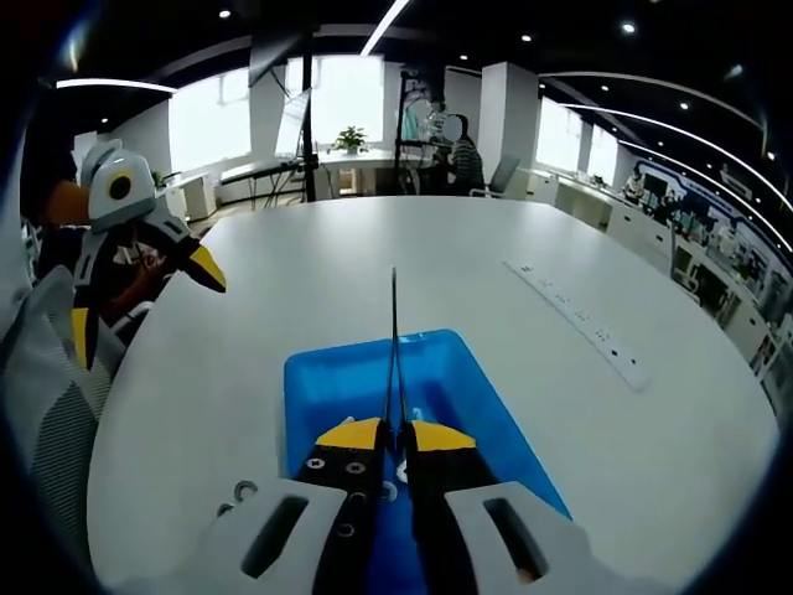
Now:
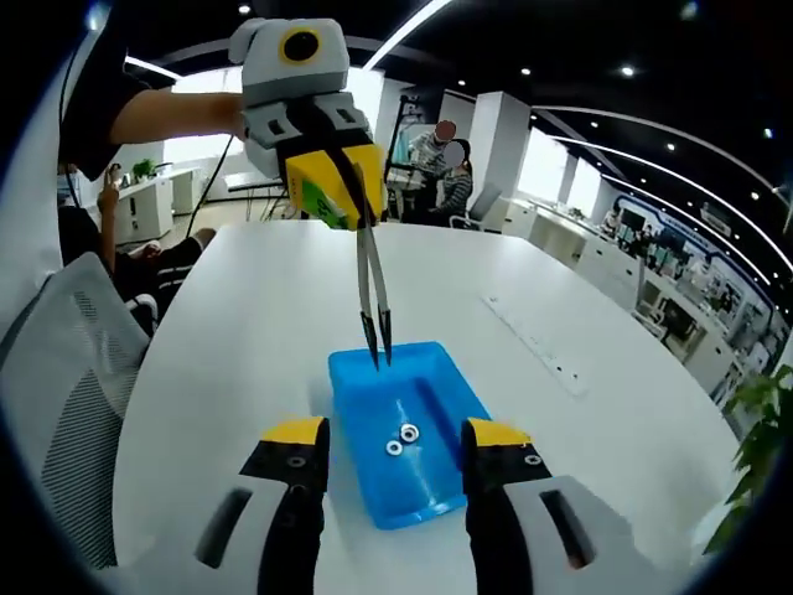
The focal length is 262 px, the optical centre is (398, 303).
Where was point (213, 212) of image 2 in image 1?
[229, 213]
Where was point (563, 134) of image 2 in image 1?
[574, 101]
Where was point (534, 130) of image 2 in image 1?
[545, 99]
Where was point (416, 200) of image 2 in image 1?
[431, 177]
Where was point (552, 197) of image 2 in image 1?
[571, 167]
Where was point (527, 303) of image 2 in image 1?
[565, 271]
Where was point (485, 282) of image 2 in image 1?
[513, 249]
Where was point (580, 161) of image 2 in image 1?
[595, 128]
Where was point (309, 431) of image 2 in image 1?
on the gripper
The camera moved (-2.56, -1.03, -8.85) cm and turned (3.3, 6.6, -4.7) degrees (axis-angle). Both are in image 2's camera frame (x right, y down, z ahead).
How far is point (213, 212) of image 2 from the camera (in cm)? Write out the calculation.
Same point in image 1: (229, 213)
Lens distortion: too large to triangulate
Depth by eye ≈ 297.1 cm
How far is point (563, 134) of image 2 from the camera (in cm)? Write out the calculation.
Same point in image 1: (574, 101)
Lens distortion: too large to triangulate
Depth by eye ≈ 386.1 cm
